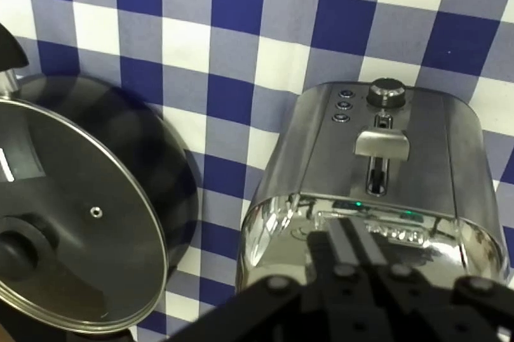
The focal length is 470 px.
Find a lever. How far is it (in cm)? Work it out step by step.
Location: (381, 143)
Opposite edges: (356, 141), (409, 146)
Span in the image = sqrt((409 - 356)^2 + (146 - 141)^2) = 53 px
Real span: about 2.8 cm
Depth = focal length * real span / span in the image = 470 * 2.8 / 53 = 24.8 cm
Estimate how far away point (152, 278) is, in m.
0.415
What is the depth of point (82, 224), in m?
0.395
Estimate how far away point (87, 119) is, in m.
0.366
